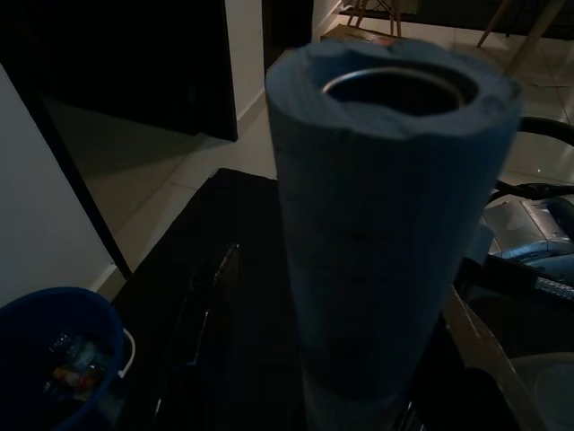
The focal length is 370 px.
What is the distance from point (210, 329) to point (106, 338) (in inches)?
30.28

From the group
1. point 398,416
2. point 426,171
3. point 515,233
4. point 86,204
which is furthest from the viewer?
point 86,204

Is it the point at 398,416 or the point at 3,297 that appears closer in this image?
the point at 398,416

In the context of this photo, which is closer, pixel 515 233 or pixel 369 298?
pixel 369 298

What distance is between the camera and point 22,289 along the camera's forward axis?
685mm

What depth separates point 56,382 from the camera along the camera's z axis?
73.4 centimetres

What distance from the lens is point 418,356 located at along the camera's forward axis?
0.068m

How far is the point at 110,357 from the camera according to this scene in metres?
0.751

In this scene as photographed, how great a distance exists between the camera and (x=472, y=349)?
0.212ft

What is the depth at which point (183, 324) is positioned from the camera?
71mm

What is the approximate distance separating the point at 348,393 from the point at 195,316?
34mm

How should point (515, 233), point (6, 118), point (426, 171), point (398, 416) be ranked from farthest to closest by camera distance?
point (6, 118) → point (515, 233) → point (398, 416) → point (426, 171)

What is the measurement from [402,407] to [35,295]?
0.744 meters

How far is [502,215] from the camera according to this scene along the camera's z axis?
24.2 cm

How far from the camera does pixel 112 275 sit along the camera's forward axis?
2.960 feet

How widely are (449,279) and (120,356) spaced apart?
66.2 cm

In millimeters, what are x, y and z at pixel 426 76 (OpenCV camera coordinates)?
(25, -25, 65)

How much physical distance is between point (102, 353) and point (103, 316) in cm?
12.6

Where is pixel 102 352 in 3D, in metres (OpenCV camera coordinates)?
(-0.384, 0.283, 0.745)

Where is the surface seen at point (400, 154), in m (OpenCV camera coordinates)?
(0.014, -0.007, 0.044)

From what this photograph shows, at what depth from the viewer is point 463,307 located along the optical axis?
7.1 cm

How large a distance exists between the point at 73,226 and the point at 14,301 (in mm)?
188

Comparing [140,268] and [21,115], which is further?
[140,268]
